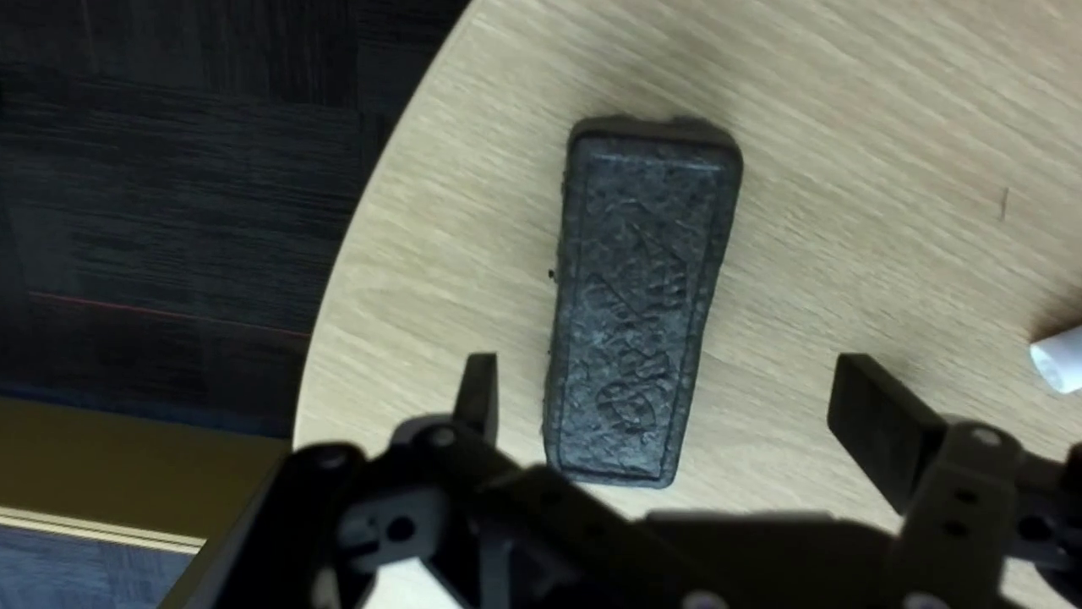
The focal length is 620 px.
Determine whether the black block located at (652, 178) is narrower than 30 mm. No.
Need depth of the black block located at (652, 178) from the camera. 6.8 in.
